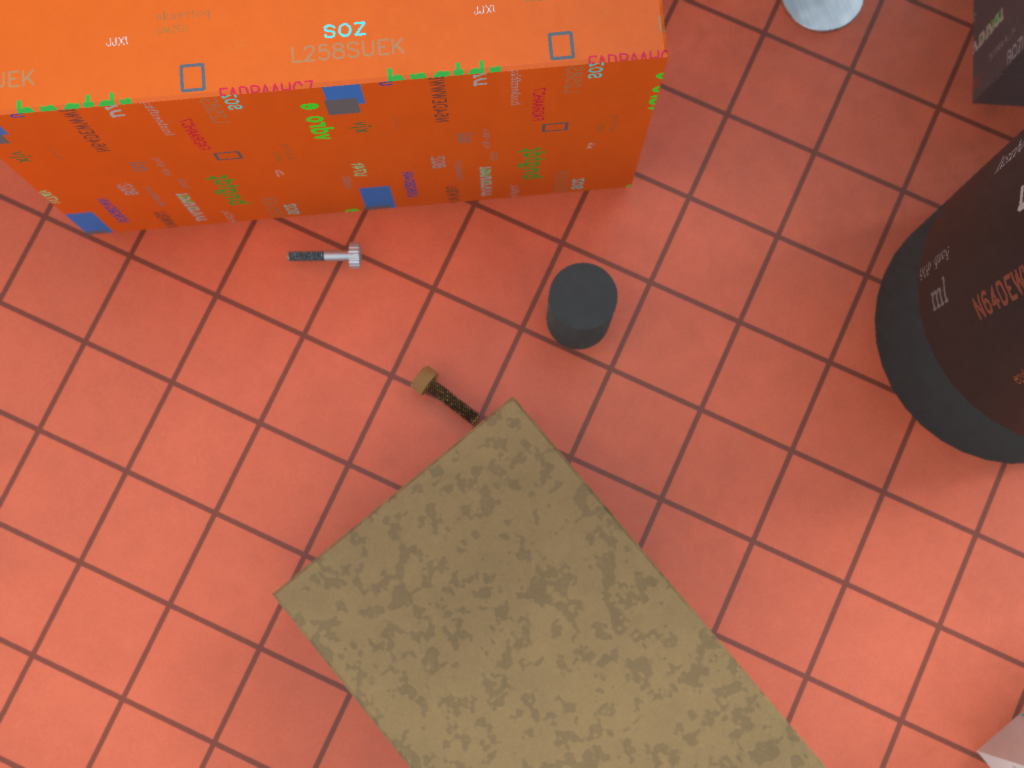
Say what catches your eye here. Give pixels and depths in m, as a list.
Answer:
- cap [581, 305]: 0.341 m

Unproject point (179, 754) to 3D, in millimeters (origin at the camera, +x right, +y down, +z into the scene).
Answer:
(-88, 98, 349)

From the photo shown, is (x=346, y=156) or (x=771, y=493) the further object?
(x=771, y=493)

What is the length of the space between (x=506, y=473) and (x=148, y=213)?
12.3 cm

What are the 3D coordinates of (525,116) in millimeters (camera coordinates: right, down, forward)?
(3, -63, 312)

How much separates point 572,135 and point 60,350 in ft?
0.507

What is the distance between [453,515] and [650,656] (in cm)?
5.8

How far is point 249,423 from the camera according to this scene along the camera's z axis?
1.193 ft

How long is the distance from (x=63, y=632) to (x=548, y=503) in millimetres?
138

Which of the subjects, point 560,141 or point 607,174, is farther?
point 607,174

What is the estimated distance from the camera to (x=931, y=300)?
0.318 metres

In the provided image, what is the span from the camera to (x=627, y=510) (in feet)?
1.180

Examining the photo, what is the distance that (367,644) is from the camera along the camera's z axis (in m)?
0.319

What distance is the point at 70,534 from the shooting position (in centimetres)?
35.9

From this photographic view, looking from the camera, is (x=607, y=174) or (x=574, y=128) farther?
(x=607, y=174)

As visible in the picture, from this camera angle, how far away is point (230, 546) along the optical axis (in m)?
0.358

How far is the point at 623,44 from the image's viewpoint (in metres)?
0.285

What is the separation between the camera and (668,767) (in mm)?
314
